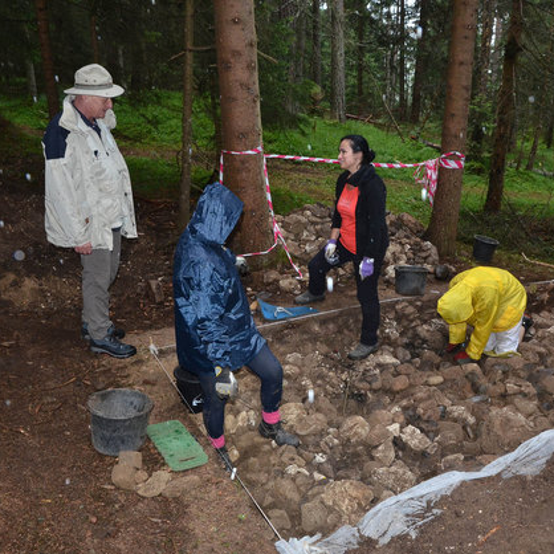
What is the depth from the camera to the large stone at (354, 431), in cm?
381.8
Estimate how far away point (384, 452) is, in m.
3.619
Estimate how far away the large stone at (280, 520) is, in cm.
303.5
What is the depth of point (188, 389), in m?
3.432
